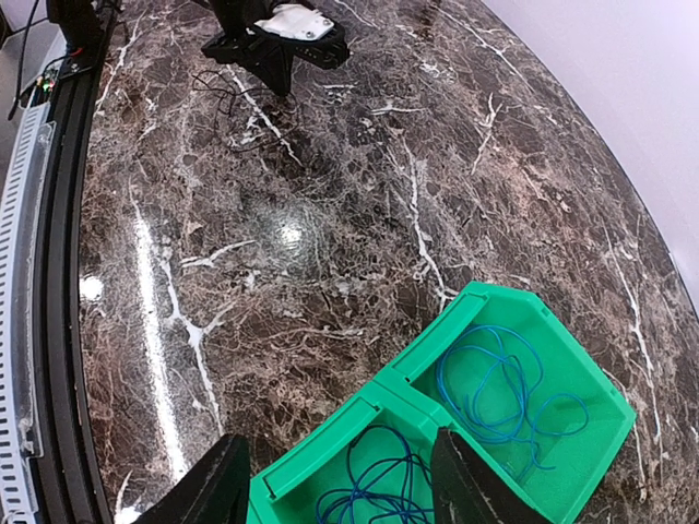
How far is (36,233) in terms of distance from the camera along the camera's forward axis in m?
0.31

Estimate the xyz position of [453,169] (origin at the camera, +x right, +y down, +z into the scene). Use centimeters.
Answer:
(12.6, -10.2, 39.1)

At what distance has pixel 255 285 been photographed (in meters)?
0.32

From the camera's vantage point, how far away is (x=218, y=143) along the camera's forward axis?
0.38 m

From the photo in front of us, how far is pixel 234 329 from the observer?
0.977 ft

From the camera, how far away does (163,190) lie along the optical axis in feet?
1.14

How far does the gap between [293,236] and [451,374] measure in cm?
18.5

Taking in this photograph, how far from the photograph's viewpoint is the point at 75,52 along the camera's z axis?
427 mm

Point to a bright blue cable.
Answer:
(505, 385)

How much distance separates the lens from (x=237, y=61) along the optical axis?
31.9cm

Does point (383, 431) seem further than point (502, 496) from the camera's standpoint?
Yes

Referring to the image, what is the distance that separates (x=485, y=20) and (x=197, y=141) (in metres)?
0.57

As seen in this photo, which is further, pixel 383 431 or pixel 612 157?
pixel 612 157

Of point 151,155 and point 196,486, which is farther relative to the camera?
point 151,155

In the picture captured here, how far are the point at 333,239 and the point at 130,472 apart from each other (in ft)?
0.89

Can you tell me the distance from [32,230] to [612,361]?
0.64 m

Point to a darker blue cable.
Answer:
(382,490)

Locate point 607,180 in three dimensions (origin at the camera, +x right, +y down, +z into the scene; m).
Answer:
(0.373, -0.114, 0.420)

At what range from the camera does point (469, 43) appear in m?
0.52
